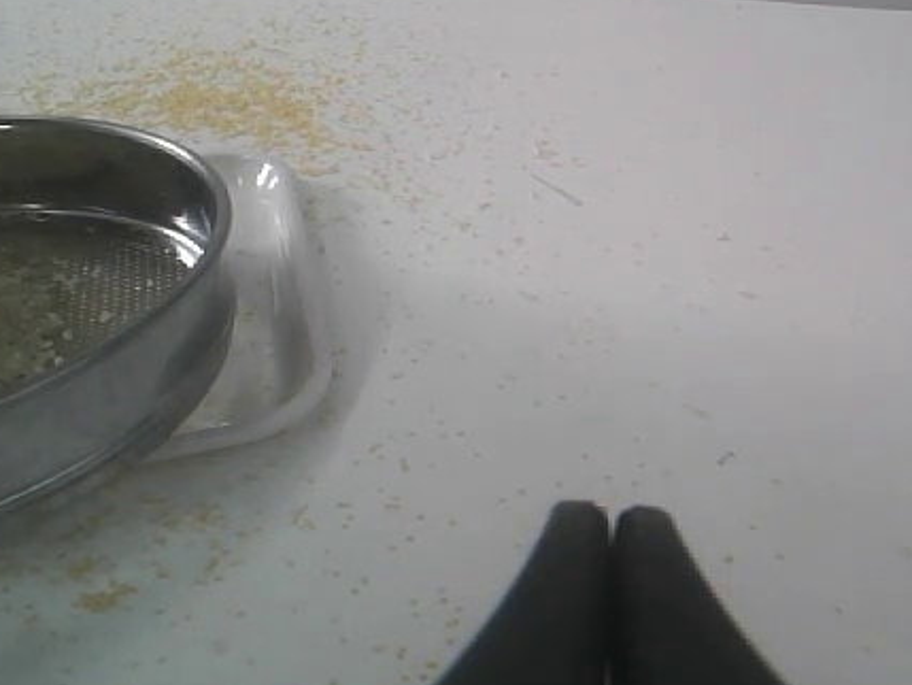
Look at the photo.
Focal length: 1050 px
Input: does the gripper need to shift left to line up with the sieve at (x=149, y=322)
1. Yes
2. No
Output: 1
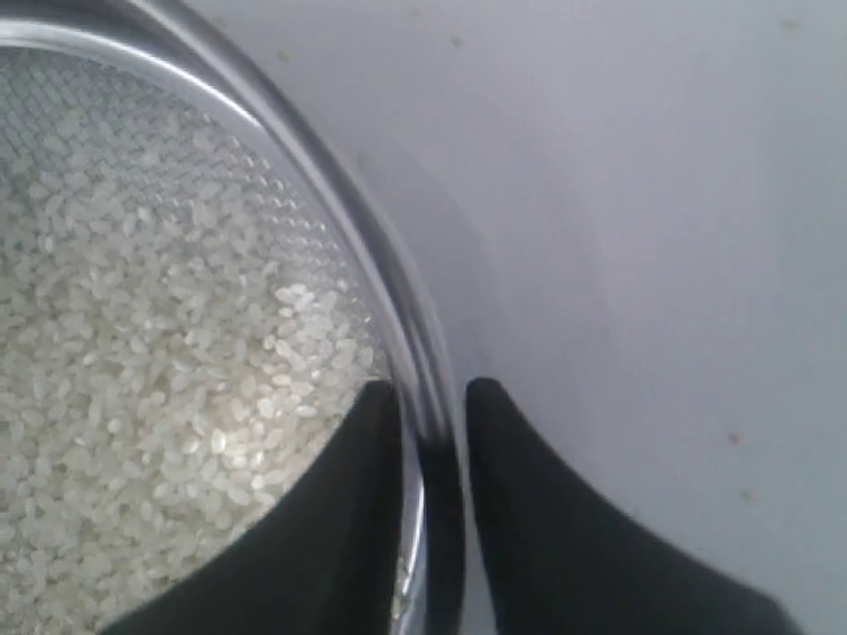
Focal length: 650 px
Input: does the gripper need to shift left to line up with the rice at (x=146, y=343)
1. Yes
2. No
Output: 1
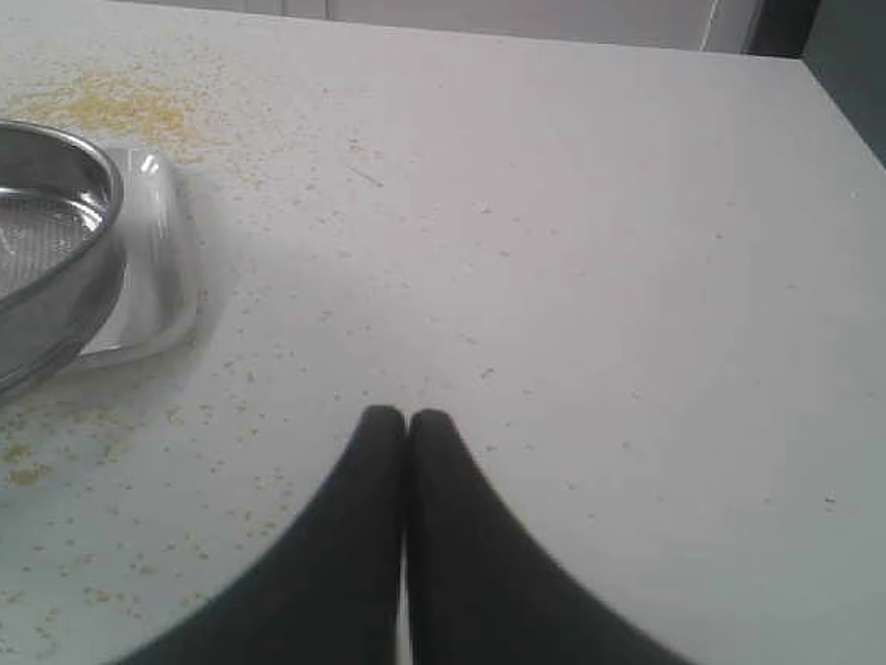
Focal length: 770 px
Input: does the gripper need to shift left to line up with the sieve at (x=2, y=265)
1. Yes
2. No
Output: 1
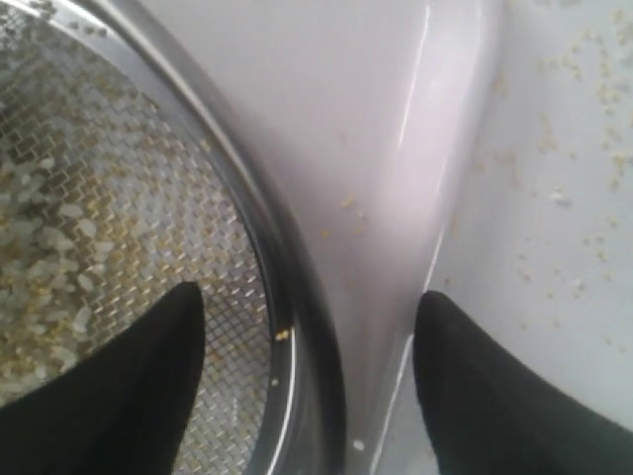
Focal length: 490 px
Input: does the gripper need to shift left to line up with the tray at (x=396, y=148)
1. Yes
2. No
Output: 2
